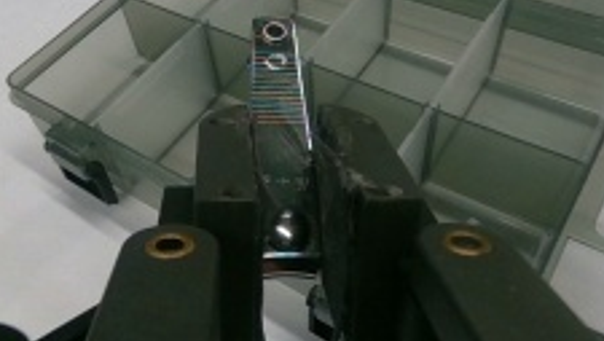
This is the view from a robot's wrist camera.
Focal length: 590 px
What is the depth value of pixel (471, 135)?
19.0 cm
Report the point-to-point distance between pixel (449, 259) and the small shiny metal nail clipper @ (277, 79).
6.1 cm
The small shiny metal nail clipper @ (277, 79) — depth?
12.2 cm
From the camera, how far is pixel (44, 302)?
20.3 cm
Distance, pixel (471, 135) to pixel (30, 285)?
16.3 cm
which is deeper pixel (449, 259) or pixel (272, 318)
pixel (272, 318)
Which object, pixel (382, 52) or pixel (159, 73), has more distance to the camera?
pixel (382, 52)
